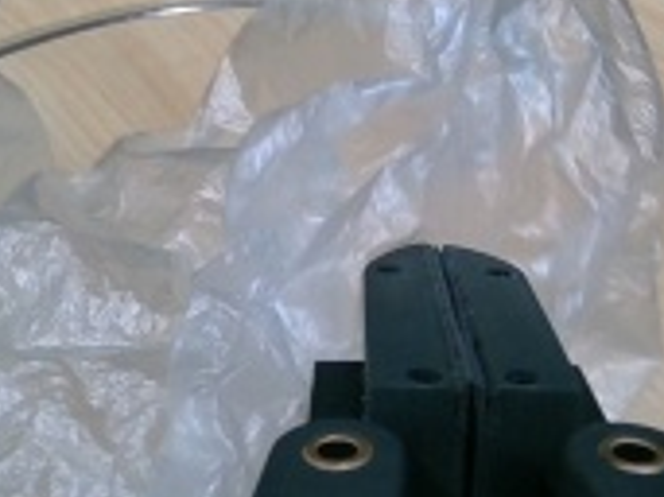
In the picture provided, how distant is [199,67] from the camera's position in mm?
424

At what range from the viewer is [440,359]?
3.35 inches

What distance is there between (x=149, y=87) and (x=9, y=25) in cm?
10.2

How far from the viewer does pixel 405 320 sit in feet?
0.309

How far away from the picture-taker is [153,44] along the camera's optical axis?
0.440 metres

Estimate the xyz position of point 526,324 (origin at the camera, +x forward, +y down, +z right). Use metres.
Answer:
(0.092, 0.008, 0.021)

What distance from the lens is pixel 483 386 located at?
80 mm

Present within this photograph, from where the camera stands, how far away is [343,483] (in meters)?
0.066

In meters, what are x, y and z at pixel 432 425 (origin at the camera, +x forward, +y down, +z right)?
(0.079, 0.017, 0.010)

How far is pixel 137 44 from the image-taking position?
17.34 inches

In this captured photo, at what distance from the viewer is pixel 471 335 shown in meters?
0.091

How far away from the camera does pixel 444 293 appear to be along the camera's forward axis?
0.350 feet

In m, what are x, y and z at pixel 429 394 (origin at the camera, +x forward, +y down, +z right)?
(0.079, 0.014, 0.009)
